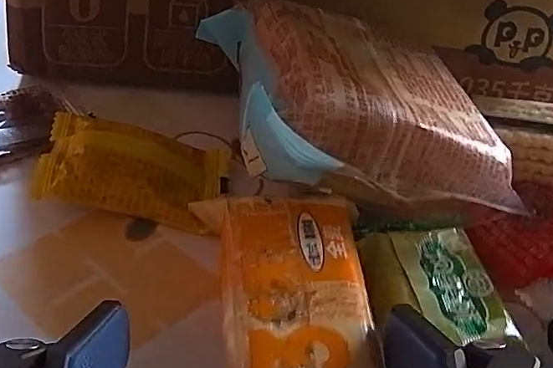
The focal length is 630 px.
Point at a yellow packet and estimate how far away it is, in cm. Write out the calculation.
Position in the image: (123, 169)
Edges: (44, 153), (220, 192)
Apparent size = √((220 - 44)² + (192 - 153)²) = 180 px
Real size ≈ 6.5 cm
Distance from the camera = focal length × real size / apparent size = 630 × 6.5 / 180 = 22.8 cm
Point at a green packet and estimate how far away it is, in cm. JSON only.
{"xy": [441, 282], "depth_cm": 19.1}
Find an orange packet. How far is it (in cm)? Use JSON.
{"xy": [295, 294], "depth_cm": 16.0}
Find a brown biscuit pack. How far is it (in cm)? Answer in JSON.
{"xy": [366, 120], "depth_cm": 18.4}
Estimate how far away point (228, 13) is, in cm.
25.1
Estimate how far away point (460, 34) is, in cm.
27.8
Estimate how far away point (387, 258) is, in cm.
19.8
